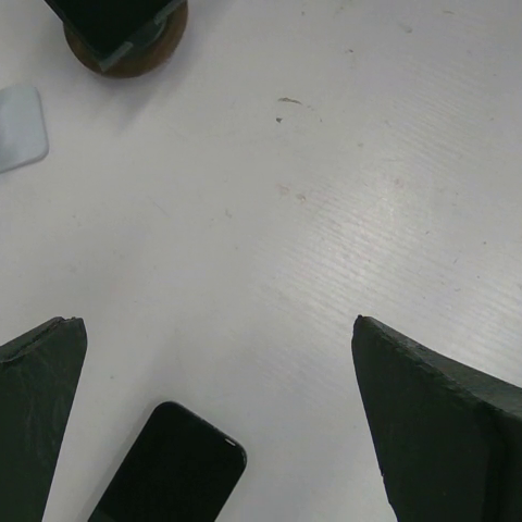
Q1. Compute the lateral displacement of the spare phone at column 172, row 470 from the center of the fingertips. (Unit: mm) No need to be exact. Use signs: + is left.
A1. +30

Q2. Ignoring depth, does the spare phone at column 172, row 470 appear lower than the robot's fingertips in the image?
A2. yes

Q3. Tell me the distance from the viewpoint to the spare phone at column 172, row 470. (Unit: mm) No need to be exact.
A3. 310

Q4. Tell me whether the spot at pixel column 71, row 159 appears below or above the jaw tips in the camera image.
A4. above

